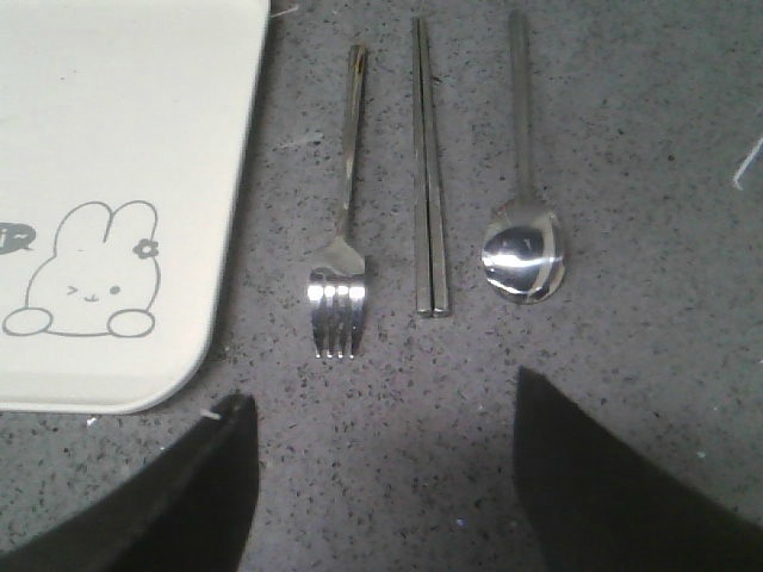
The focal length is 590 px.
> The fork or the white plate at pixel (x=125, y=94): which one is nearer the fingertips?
fork
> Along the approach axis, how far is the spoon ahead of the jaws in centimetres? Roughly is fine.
16
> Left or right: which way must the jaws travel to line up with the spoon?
right
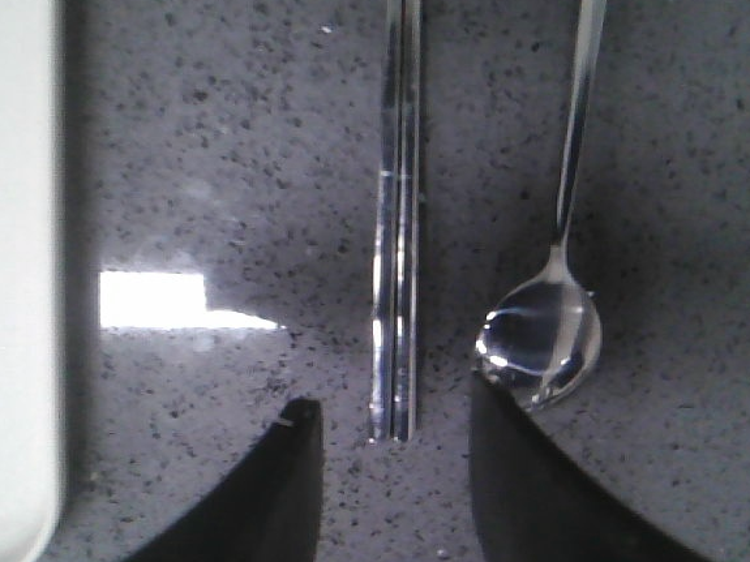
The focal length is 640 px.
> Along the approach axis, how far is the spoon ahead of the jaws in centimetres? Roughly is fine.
8
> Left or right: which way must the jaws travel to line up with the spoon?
right
